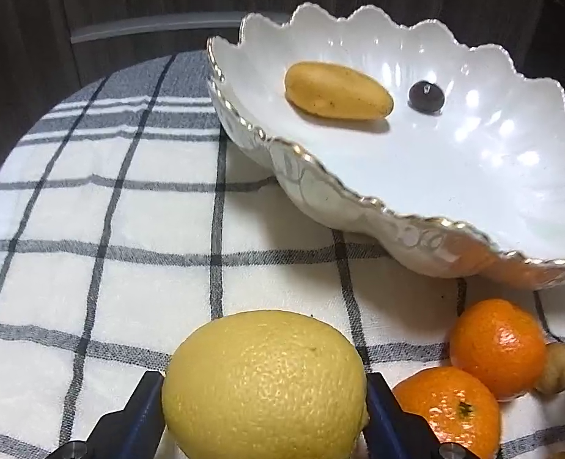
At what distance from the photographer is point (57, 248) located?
0.579 feet

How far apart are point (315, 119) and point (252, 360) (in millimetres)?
206

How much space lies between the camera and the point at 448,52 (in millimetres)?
295

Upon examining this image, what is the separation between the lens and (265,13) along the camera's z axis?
66.4 cm

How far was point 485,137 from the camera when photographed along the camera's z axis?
0.276 metres

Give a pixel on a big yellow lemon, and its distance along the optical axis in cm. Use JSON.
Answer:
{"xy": [267, 406], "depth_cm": 8.1}

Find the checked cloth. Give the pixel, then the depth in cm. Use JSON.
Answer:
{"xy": [120, 246], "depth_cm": 18.1}

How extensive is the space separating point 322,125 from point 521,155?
0.164 meters

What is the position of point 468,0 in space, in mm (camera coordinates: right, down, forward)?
(390, -495, 617)

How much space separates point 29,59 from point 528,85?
2.962 ft

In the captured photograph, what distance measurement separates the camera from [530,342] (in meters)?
0.123

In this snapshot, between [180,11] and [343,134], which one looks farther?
[180,11]

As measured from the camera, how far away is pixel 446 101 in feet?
0.978

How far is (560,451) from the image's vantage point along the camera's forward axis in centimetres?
11.9

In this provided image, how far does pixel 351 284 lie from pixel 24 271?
6.69 inches

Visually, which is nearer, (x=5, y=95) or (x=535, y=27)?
(x=535, y=27)

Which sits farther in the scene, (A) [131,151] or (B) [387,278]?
(A) [131,151]

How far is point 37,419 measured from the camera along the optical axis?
0.377ft

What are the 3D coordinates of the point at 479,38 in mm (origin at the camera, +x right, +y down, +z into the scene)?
(436, -440, 679)
